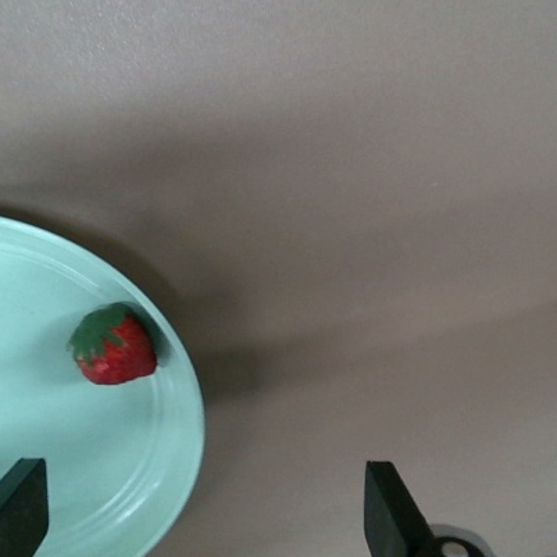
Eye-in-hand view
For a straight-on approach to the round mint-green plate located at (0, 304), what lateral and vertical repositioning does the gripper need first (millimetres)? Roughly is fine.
92 millimetres left, then 41 millimetres up
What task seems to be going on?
Picking up or placing a strawberry
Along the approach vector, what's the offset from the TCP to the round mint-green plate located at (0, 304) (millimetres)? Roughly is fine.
Approximately 66 millimetres
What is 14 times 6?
14 times 6 is 84.
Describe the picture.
A red strawberry with a green top sits on a mint-green plate on a plain grayish-brown surface, with two dark gripper fingers at the bottom edge.
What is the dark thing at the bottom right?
It is one of the gripper's black fingers.
